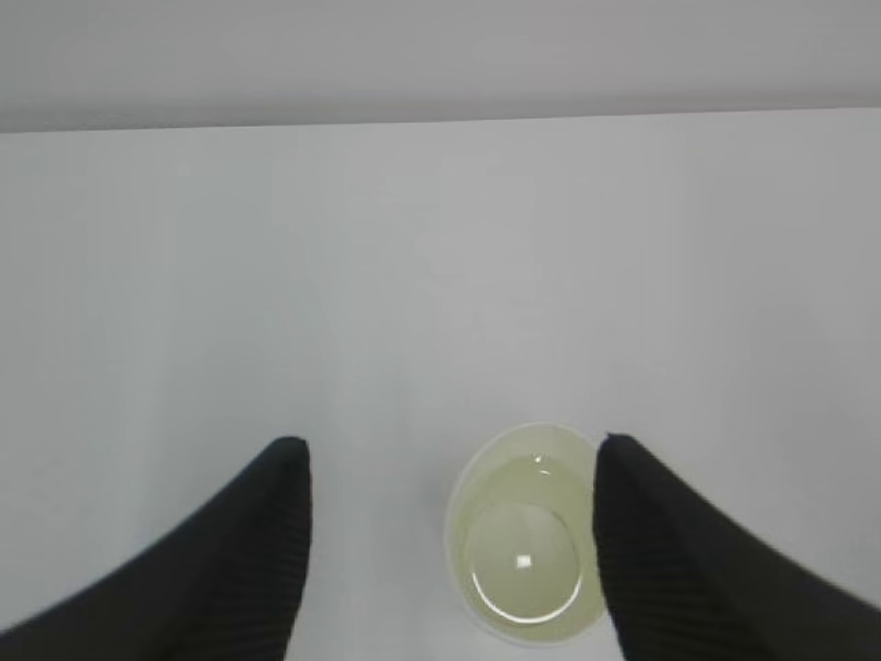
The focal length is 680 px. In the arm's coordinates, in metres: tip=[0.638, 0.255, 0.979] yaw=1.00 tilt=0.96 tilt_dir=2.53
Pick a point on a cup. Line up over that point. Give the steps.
Cup: pixel (529, 551)
Spot straight below the gripper: (412, 654)
Offset right in the picture ~ 0.053 m
Offset up in the picture ~ 0.042 m
Picture right, in the arm's axes = (cos(yaw), sin(yaw)) = (cos(1.00), sin(1.00)) = (0.540, 0.841)
Picture up, in the arm's axes = (-sin(yaw), cos(yaw)) = (-0.841, 0.540)
Move = offset right * picture right + offset up * picture up = 0.053 * (0.540, 0.841) + 0.042 * (-0.841, 0.540) = (-0.007, 0.067) m
Goal = tip + move = (0.638, 0.255) + (-0.007, 0.067) = (0.631, 0.322) m
Distance to move = sqrt((-0.007)**2 + 0.067**2) = 0.067 m
Lined up before moving (within 0.02 m)? 0.067 >= 0.02, so no
